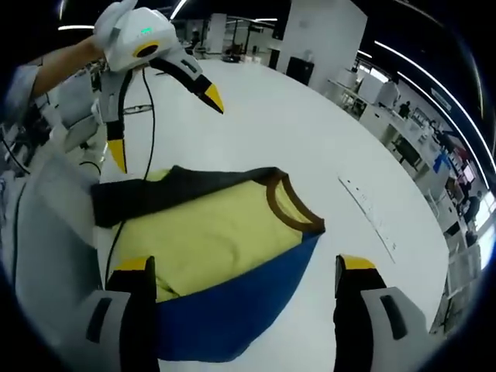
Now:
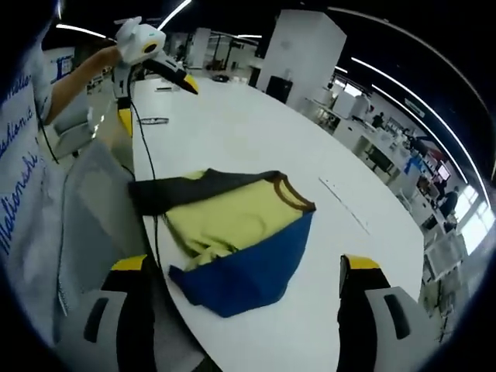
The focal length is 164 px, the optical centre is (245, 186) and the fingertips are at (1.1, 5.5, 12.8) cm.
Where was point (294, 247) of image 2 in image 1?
[277, 291]
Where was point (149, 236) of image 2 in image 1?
[100, 257]
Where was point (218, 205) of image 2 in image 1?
[177, 220]
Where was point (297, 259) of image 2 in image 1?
[281, 305]
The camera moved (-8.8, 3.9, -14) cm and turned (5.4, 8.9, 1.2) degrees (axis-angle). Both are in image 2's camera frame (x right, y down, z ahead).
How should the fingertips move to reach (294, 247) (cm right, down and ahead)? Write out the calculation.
In image 1: (277, 291)
Lens distortion: too large to triangulate
Depth by eye ≈ 32.2 cm
Right of the camera ≈ 10.3 cm
Down from the camera ≈ 13.1 cm
From the fingertips = (right, down, depth) - fingertips = (10.3, 13.1, 32.2) - (1.1, 5.5, 12.8) = (9.2, 7.6, 19.4) cm
Between the fingers? no
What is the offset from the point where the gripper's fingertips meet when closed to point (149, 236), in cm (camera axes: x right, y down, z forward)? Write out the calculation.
In image 1: (100, 257)
Lens distortion: too large to triangulate
Depth by eye ≈ 27.1 cm
Right of the camera ≈ -18.7 cm
Down from the camera ≈ 9.9 cm
From the fingertips = (right, down, depth) - fingertips = (-18.7, 9.9, 27.1) - (1.1, 5.5, 12.8) = (-19.8, 4.4, 14.3) cm
Between the fingers? no
